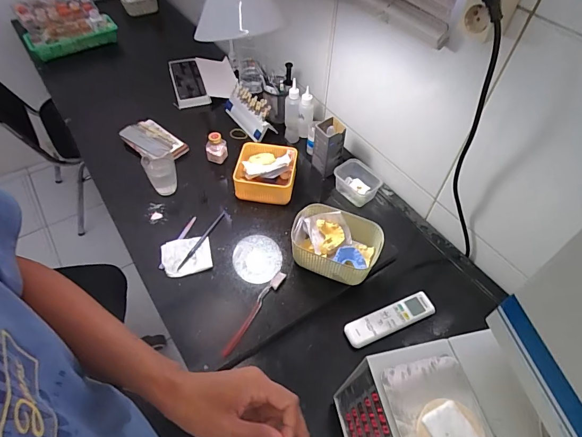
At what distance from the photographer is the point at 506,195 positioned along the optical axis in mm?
706

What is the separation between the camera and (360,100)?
1220 mm

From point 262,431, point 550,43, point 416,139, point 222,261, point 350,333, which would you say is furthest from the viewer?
point 416,139

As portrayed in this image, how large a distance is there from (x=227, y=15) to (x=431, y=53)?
1.817 feet

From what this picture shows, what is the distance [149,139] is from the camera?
37.44 inches

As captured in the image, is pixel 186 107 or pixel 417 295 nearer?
pixel 417 295

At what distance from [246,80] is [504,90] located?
0.799 metres

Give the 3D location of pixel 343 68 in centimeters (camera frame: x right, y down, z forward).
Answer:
(15.5, -44.1, 110.2)

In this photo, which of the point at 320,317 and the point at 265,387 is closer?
the point at 265,387

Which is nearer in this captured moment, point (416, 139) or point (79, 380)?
point (79, 380)

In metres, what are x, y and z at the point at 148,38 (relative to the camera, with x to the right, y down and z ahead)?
(-0.541, -0.683, 1.425)

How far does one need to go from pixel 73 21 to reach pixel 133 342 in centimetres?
142.3

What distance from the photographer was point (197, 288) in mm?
745

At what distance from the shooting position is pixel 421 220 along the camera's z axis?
34.99 inches

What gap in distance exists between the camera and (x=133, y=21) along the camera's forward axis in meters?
1.483

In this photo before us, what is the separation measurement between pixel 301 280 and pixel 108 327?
442mm

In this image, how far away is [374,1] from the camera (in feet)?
2.387

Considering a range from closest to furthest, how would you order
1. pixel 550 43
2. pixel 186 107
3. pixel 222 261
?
pixel 550 43
pixel 222 261
pixel 186 107

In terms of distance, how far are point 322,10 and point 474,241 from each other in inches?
25.26

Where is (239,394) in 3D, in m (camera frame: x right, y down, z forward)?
(-0.050, 0.170, 0.363)

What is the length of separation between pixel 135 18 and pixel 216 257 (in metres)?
1.220

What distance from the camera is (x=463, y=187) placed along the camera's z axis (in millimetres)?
730

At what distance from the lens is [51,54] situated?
1.292 metres
